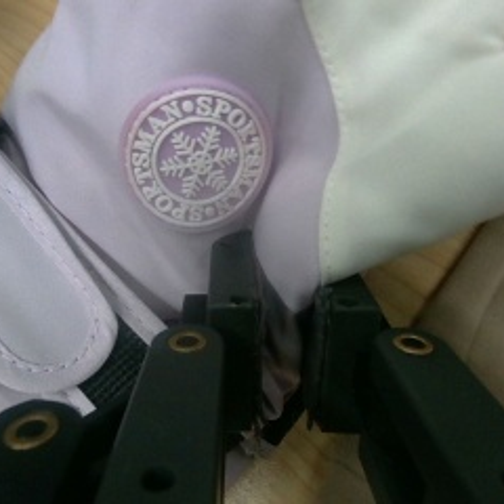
Across, is the round snowflake badge @ (x=196, y=141) bigger than 10 millimetres?
Answer: yes
How far away does the round snowflake badge @ (x=196, y=141) sit from the point where this was shot? A rough figure will do. Write numbers in words.
Answer: seventy-nine millimetres
